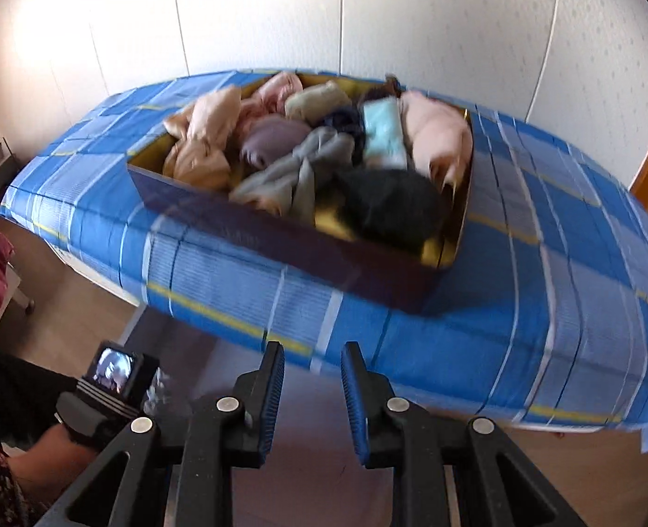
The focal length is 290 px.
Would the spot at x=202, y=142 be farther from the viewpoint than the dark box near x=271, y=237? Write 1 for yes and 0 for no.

1

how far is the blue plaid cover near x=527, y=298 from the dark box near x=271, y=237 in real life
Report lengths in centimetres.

21.1 cm

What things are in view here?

There is a box of bundled cloth items, a blue plaid cover, a black gripper, a hand, a device with a small screen, a pale wall and a wood-look floor.

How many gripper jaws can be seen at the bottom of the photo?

There are two gripper jaws.

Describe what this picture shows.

A dark box with a gold-coloured inside, filled with bundled cloth items, sits on a blue plaid cover in front of a black gripper, with a person's hand and a device with a small screen at the lower left.

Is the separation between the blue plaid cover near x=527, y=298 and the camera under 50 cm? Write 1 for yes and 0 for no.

1

